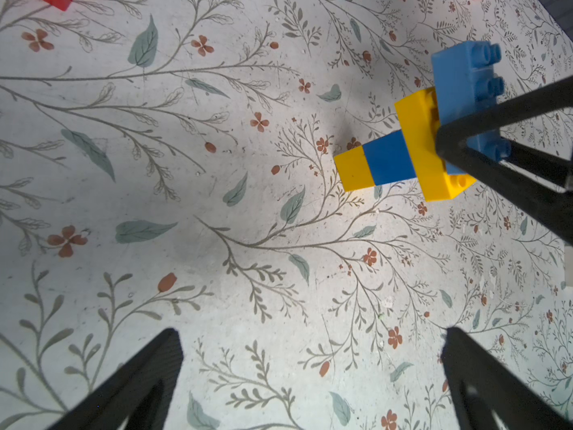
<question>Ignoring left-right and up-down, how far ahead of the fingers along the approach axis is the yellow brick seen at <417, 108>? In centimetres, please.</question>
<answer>The along-axis distance from the fingertips to the yellow brick seen at <417, 108> works out to 8.5 centimetres.</answer>
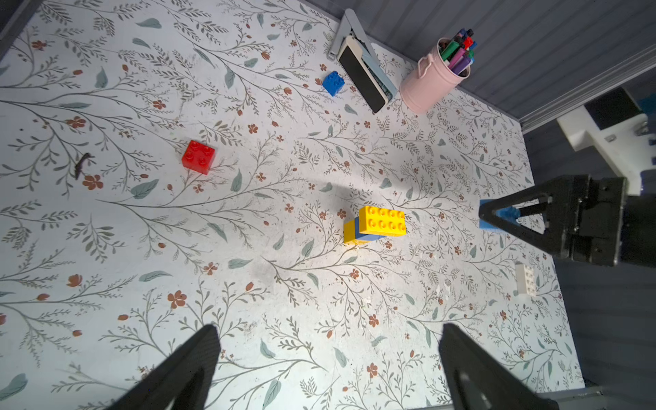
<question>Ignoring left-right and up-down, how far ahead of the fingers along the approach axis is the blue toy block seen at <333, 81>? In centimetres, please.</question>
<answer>The along-axis distance from the fingertips to the blue toy block seen at <333, 81> works out to 44.1 centimetres.</answer>
